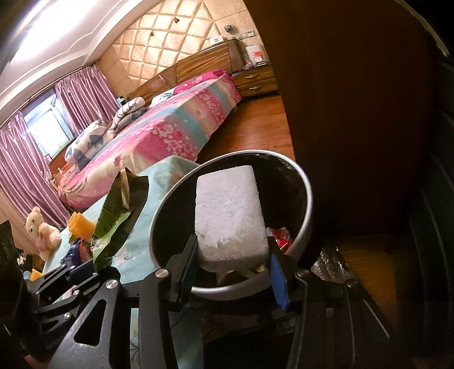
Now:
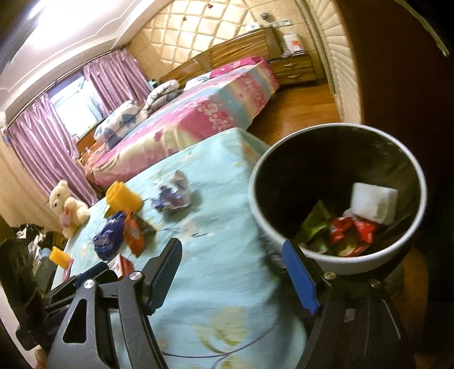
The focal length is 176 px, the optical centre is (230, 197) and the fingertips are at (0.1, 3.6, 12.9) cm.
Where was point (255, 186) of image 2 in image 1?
[154, 223]
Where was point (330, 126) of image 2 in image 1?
[236, 154]
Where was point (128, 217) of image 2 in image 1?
[81, 244]
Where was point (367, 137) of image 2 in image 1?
[270, 161]
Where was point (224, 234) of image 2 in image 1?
[141, 258]
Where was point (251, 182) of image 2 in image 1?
[153, 218]
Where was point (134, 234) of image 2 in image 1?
[87, 257]
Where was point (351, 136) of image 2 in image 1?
[256, 161]
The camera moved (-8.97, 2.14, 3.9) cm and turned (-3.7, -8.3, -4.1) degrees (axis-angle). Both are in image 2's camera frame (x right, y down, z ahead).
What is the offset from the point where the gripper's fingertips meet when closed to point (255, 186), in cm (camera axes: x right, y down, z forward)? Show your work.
Same point in image 1: (154, 223)
Lens distortion: small
Corrected for the turn = (154, 223) rotated by (3.7, 8.3, 4.1) degrees = (182, 206)
Parallax in x = 182 − 255 = -73 px
Pixels from centre = 182 − 230 = -48 px
Depth = (focal length × move right − pixels from centre × move ahead) ÷ parallax = (176 × (-8.97) − (-48) × 3.9) ÷ (-73) = (-1578.72 − (-187.2)) ÷ (-73) = -1391.52 ÷ (-73) = 19.1 cm
Right of the camera = (x − centre x) × depth ÷ focal length = (255 − 230) × 19.1 ÷ 176 = 2.7 cm
Down from the camera = (y − centre y) × depth ÷ focal length = (186 − 197) × 19.1 ÷ 176 = -1.2 cm
From the fingertips = (right, down, depth) − fingertips = (2.7, -1.2, 19.1) − (0.1, 3.6, 12.9) = (2.6, -4.8, 6.2) cm
Between the fingers? no
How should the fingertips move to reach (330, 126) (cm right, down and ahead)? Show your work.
Same point in image 1: (236, 154)
Lens distortion: too large to triangulate
Depth by eye ≈ 18.8 cm
Right of the camera ≈ 13.0 cm
Down from the camera ≈ -9.2 cm
From the fingertips = (right, down, depth) − fingertips = (13.0, -9.2, 18.8) − (0.1, 3.6, 12.9) = (12.9, -12.8, 5.9) cm
Between the fingers? no
